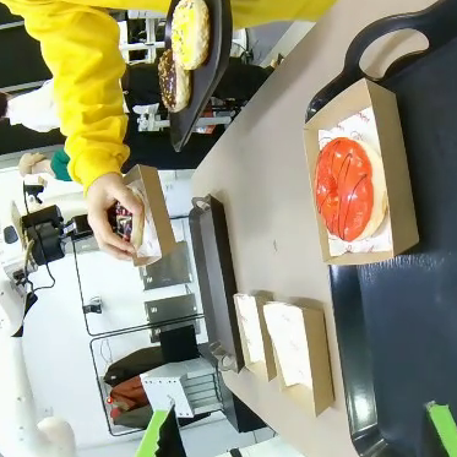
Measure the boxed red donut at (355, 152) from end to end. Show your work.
Real size ≈ 14.9 cm
Edges: (345, 91), (373, 262)
Apparent size = sqrt((373 - 345)^2 + (262 - 91)^2) = 173 px
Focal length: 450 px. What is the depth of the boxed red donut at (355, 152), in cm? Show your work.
Depth = focal length * real size / apparent size = 450 * 14.9 / 173 = 38.8 cm
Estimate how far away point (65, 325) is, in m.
3.91
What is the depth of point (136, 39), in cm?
294.3
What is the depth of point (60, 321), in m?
3.90
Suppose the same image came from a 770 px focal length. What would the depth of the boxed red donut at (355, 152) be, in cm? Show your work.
Depth = focal length * real size / apparent size = 770 * 14.9 / 173 = 66.3 cm
